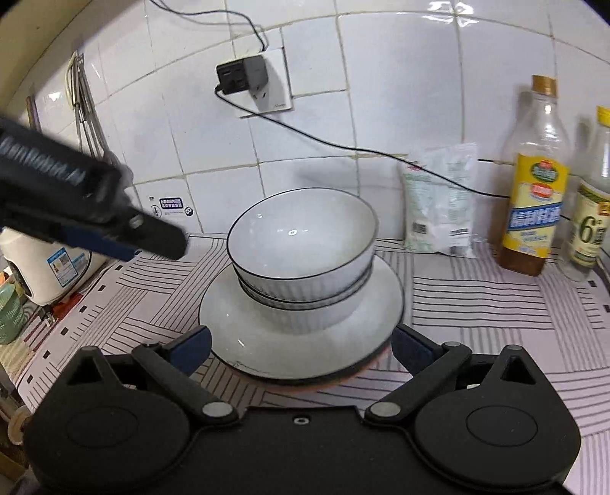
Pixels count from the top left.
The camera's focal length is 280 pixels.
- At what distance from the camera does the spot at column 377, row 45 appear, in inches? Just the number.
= 10.3
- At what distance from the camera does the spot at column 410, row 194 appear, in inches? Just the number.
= 13.0
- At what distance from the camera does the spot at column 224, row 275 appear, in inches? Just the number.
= 12.2
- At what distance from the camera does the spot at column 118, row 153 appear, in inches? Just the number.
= 18.2
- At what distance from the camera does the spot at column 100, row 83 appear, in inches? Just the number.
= 14.6
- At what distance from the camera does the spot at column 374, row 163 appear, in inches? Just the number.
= 14.2
